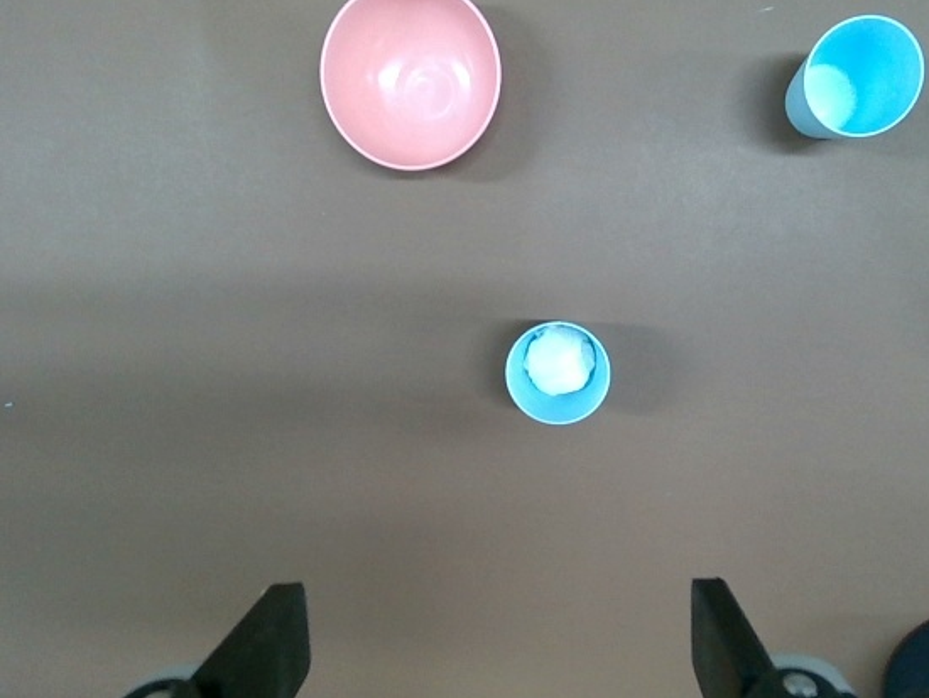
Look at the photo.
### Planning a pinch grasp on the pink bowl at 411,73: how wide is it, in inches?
5.2 in.

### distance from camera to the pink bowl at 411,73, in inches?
19.9 in.

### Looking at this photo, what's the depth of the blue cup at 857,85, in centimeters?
48.9 cm.

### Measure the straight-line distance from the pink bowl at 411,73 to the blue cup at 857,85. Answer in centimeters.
34.0 cm.

